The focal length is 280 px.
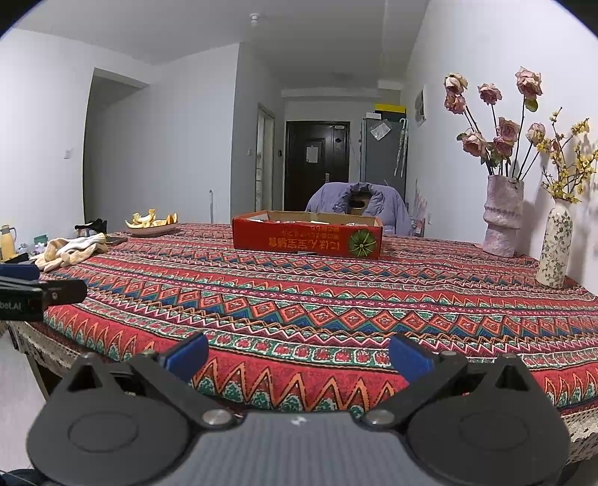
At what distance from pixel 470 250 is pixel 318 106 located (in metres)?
4.748

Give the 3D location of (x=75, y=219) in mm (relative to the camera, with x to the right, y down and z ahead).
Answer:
(-2365, -531, 2173)

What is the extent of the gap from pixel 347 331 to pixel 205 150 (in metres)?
3.210

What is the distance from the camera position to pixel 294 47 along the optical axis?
2689 millimetres

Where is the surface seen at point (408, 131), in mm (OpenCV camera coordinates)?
(1251, -1618, 2784)

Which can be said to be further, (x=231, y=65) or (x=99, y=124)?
(x=99, y=124)

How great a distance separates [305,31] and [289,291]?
3.327m

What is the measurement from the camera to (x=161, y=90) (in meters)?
2.740

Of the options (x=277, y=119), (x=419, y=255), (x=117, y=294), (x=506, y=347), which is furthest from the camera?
(x=277, y=119)

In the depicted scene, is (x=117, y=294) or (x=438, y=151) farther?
(x=438, y=151)

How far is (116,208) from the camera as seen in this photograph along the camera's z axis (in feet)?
11.004

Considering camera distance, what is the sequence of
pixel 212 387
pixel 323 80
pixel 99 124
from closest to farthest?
pixel 212 387, pixel 99 124, pixel 323 80

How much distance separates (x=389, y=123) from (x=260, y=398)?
340.3 centimetres

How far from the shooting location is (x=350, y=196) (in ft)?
4.894

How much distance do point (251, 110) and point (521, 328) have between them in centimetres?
379.4

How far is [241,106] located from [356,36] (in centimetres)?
162.9

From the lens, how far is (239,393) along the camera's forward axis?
204mm

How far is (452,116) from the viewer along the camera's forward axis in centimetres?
134.3

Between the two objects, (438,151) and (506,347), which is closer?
(506,347)

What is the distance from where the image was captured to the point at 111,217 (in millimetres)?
3412

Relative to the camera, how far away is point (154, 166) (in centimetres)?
306.5

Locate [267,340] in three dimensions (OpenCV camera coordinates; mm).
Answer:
(-32, 66, 255)

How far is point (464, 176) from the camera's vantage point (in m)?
1.251
